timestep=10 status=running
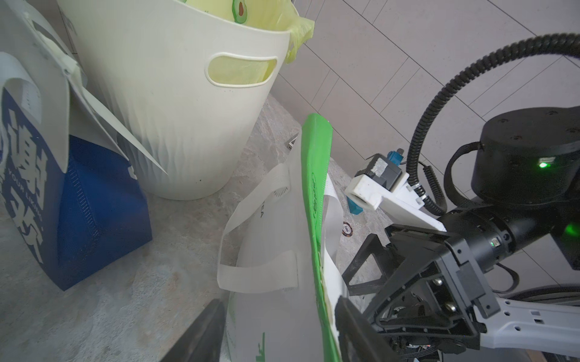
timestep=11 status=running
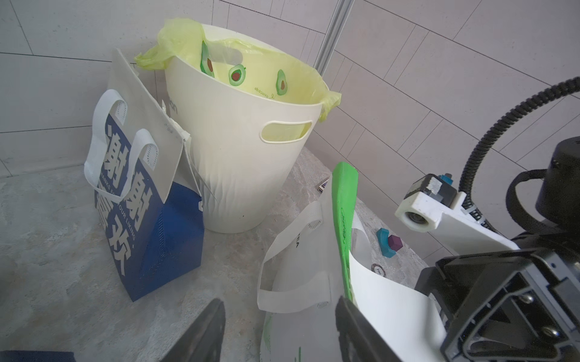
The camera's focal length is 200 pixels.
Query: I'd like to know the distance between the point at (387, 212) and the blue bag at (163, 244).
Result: 673 mm
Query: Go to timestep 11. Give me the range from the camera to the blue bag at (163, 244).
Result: 269 mm
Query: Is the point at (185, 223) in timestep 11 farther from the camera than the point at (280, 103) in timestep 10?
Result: no
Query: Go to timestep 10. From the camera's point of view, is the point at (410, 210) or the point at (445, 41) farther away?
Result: the point at (445, 41)
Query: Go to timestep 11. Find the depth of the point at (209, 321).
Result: 76 mm
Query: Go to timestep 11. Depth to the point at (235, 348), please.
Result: 316 mm
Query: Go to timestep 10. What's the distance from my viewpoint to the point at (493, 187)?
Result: 179 mm
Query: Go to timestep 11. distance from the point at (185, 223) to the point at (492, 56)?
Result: 684 mm
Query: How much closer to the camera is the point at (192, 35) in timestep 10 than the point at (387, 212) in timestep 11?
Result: 528 mm
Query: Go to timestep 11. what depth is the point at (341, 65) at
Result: 672 mm
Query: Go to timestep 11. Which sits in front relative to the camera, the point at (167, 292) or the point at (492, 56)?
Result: the point at (167, 292)
